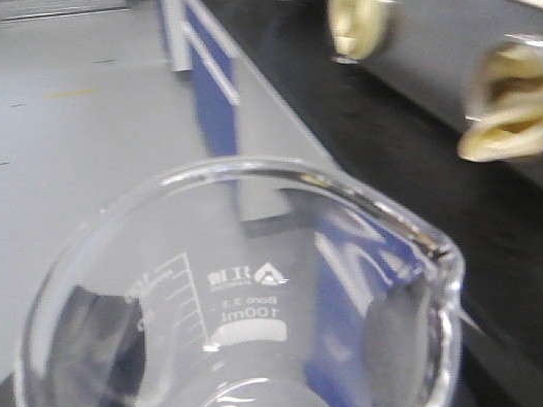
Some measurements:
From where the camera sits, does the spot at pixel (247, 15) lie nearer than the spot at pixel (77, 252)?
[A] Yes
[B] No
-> [B] No
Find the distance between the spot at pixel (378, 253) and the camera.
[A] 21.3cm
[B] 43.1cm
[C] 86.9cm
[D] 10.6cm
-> [D] 10.6cm
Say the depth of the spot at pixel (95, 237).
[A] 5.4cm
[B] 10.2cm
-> [B] 10.2cm
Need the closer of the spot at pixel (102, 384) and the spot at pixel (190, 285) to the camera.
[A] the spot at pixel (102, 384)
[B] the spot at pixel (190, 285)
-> [A] the spot at pixel (102, 384)
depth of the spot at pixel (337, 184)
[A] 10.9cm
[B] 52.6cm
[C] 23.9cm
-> [A] 10.9cm
